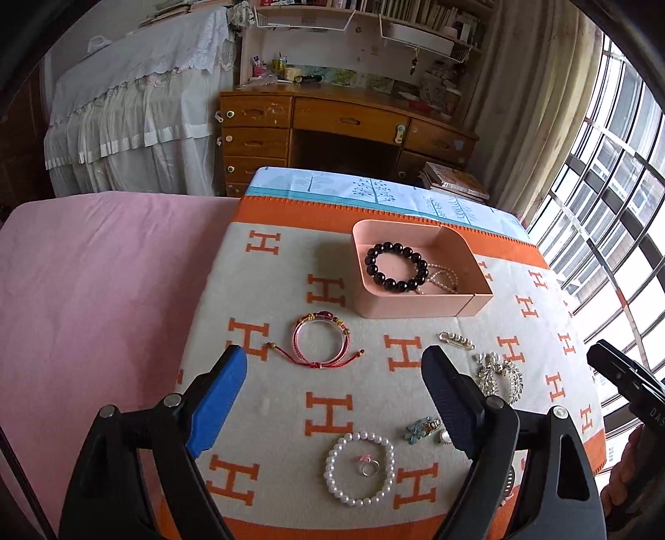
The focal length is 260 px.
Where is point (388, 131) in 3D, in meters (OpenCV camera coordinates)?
(0.248, -0.646, 0.943)

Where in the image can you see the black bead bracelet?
[396,267]

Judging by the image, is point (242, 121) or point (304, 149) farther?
point (304, 149)

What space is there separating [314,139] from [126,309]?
1.260 meters

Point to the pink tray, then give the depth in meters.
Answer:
(420, 310), 0.288 meters

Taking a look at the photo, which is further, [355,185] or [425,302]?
[355,185]

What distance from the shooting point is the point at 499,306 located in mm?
335

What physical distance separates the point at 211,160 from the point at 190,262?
0.967 m

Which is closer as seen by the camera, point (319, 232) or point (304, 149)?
point (319, 232)

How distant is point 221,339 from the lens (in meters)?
0.251

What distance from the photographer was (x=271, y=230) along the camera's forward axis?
367 millimetres

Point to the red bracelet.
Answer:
(321, 340)

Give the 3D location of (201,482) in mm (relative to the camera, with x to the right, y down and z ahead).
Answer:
(-32, 50, 42)

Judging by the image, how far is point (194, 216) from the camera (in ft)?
1.802

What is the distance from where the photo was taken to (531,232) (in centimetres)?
88.9

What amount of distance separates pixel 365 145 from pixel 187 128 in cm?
93.8

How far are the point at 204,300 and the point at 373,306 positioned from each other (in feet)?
0.645

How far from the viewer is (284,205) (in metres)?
0.407

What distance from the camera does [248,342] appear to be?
0.838 feet

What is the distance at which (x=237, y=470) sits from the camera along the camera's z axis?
172 mm
